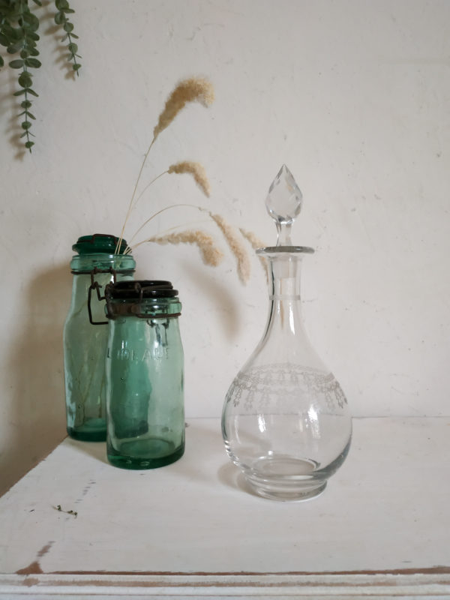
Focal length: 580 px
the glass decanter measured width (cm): 10.1
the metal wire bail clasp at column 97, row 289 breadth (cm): 3.2
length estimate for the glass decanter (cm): 31.8
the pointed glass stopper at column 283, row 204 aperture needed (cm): 3.5
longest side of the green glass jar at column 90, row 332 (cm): 25.4
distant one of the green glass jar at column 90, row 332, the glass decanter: green glass jar
